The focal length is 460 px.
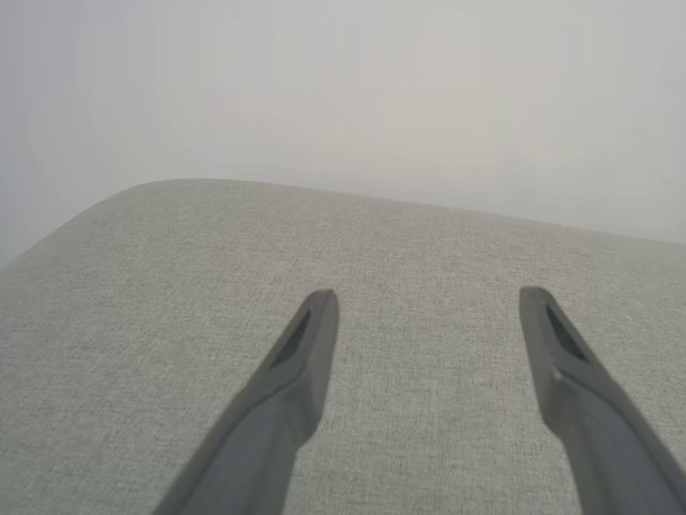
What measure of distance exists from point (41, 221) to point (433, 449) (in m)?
0.793

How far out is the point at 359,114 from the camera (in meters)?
0.610

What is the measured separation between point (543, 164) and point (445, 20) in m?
0.237

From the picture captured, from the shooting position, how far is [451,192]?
0.651 meters

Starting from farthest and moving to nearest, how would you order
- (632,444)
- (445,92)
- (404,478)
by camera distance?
(445,92) > (404,478) > (632,444)

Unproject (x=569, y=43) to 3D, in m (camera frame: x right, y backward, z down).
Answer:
(0.278, -0.509, -0.267)

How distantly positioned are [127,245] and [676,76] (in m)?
0.638

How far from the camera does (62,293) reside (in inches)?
12.90

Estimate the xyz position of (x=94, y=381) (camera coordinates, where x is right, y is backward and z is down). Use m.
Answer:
(-0.125, -0.266, 0.063)

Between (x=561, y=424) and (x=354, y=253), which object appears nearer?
(x=561, y=424)

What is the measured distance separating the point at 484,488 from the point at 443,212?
0.849ft

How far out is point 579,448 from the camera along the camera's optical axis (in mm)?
67

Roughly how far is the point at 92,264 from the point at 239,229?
0.100 metres

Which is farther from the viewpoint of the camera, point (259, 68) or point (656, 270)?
point (259, 68)

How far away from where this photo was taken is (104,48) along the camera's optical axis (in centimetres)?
62.4

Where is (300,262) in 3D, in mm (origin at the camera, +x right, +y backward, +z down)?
(-29, -345, 3)

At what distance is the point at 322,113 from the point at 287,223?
27.8 cm

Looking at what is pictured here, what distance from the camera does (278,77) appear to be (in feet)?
1.981

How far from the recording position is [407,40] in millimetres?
546

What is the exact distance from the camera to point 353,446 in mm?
227

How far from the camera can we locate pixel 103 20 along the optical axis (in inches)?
23.74

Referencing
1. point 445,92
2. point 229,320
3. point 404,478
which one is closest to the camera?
point 404,478

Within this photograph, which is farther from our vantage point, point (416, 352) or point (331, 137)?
point (331, 137)
